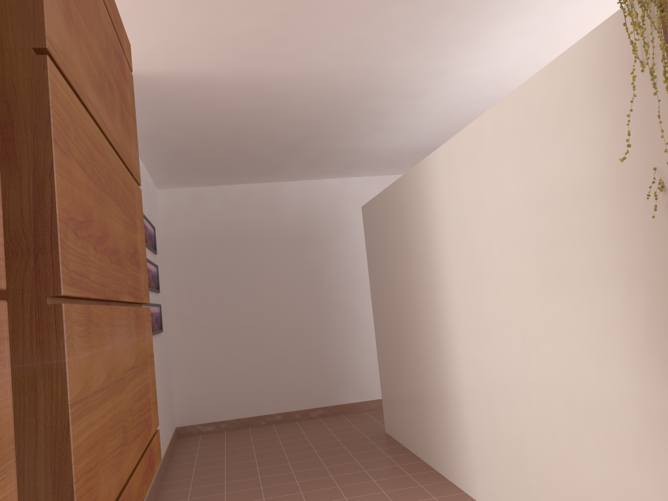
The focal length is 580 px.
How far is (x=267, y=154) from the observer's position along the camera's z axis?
5025 millimetres

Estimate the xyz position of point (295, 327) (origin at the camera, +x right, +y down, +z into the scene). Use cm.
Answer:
(-41, 81, 605)

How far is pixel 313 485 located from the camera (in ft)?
12.4

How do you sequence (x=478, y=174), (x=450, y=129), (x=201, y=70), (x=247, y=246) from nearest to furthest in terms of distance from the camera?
1. (x=478, y=174)
2. (x=201, y=70)
3. (x=450, y=129)
4. (x=247, y=246)

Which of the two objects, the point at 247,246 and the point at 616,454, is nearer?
the point at 616,454

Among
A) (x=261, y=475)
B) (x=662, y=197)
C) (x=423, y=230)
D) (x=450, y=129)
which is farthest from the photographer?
(x=450, y=129)

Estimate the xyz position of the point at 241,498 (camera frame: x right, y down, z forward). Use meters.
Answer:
(-0.59, 1.58, 3.67)

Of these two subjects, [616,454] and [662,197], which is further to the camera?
[616,454]

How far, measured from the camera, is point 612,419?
78.8 inches

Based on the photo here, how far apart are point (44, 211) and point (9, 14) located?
0.28 m

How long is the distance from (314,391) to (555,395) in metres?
3.93

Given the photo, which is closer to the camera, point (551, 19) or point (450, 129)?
point (551, 19)

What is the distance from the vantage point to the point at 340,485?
3727 millimetres

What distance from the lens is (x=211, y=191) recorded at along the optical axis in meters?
6.03

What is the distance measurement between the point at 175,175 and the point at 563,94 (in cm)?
405

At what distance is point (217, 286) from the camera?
594 cm

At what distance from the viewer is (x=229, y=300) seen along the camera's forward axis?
595 centimetres

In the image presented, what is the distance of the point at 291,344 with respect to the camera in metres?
6.02

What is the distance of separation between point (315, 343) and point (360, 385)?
65 centimetres

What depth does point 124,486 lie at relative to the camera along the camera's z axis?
3.56ft

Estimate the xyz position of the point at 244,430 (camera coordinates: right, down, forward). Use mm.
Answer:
(-883, 1782, 5735)

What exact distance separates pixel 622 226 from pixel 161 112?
9.42 ft

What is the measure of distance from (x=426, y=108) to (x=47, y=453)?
3.83 meters
